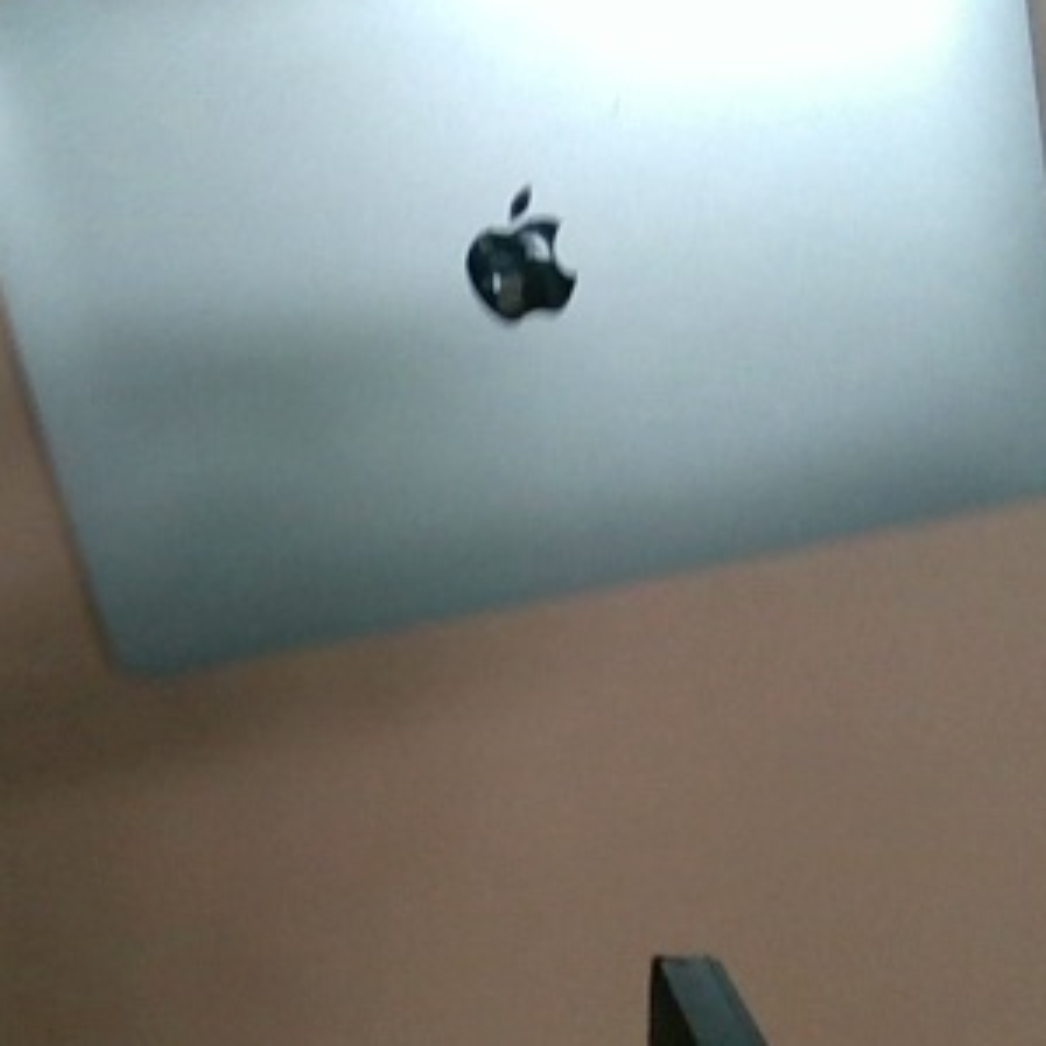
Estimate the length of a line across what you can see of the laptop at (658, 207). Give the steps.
True span ≈ 30.4 cm
Edge pixels: (24, 372), (1036, 109)
Span in pixels = √((1036 - 24)² + (372 - 109)²) = 1046 px
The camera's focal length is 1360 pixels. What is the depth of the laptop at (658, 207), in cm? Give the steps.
Depth = focal length · true span / span in pixels = 1360 · 30.4 / 1046 = 39.5 cm
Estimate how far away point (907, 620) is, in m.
0.425
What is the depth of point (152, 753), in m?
0.452
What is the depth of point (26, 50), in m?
0.389
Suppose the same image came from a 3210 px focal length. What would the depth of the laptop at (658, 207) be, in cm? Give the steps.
Depth = focal length · true span / span in pixels = 3210 · 30.4 / 1046 = 93.3 cm
